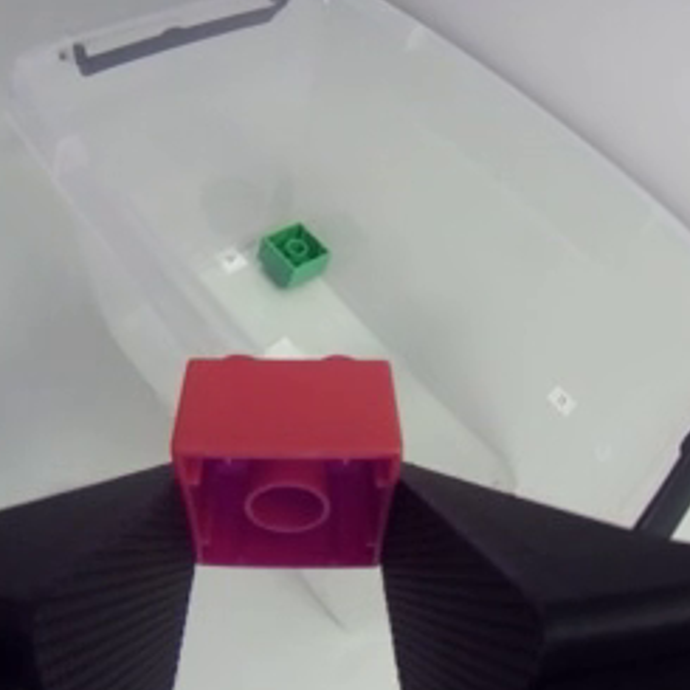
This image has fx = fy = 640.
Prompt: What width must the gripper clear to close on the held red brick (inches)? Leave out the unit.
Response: 1.3

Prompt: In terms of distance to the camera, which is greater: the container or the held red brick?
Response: container

